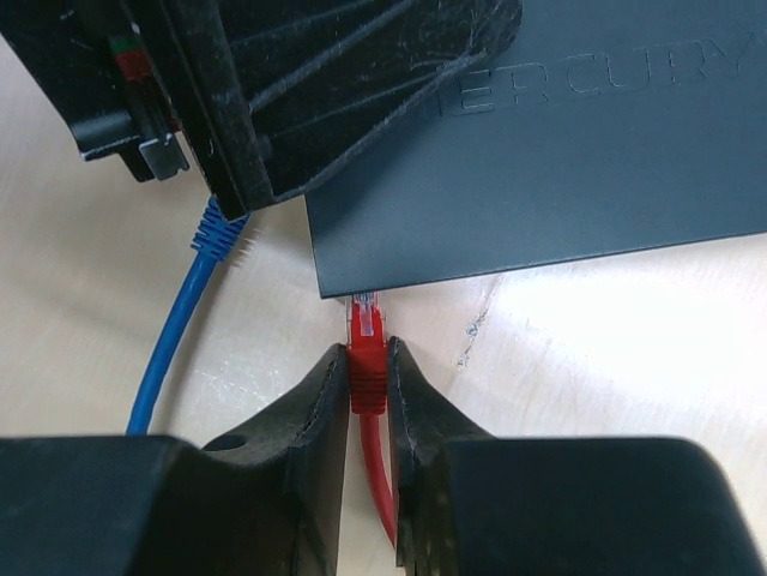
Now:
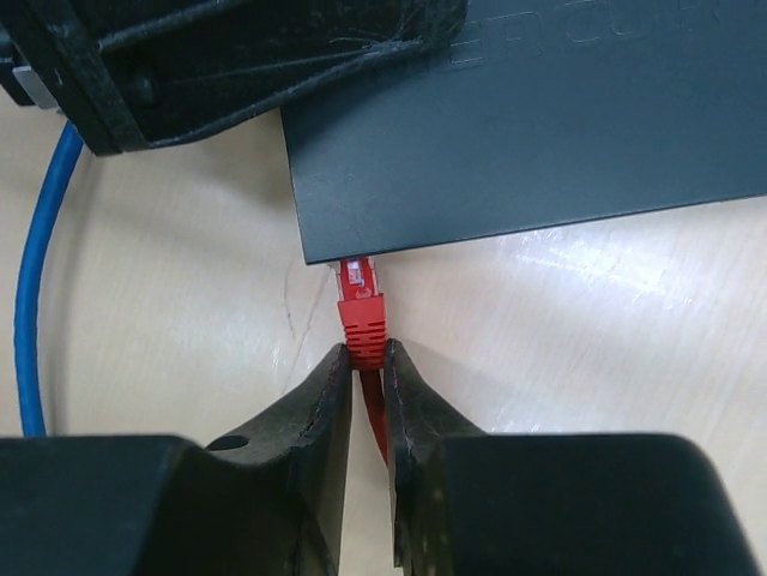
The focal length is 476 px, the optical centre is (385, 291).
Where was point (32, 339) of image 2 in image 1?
hidden
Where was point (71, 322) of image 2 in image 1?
hidden
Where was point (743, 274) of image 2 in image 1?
out of view
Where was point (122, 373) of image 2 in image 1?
hidden
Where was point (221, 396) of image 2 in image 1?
hidden
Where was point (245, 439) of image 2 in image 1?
on the gripper
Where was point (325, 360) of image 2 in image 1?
on the gripper
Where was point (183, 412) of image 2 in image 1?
hidden
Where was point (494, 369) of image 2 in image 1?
hidden
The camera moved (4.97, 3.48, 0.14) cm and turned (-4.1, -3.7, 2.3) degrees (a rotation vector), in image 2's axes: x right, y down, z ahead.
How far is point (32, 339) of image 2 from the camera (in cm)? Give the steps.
Match in image 1: hidden, so can't triangulate
Estimated depth: about 15.6 cm
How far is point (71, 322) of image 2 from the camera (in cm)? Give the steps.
Match in image 1: hidden, so can't triangulate
Estimated depth: about 16.5 cm
